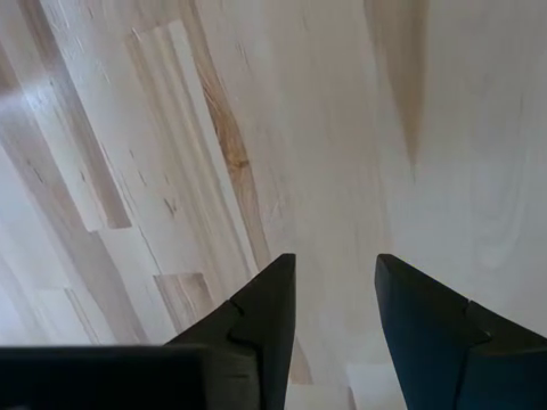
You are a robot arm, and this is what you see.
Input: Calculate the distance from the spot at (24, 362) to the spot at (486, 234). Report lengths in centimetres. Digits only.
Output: 19.4
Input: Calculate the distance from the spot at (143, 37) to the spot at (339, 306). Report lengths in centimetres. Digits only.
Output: 19.4
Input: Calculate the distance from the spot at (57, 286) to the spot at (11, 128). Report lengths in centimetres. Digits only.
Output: 13.1
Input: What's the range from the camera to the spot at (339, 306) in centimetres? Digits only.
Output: 22.7
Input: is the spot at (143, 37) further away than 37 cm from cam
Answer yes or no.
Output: No.
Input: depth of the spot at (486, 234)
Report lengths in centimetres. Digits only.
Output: 17.9
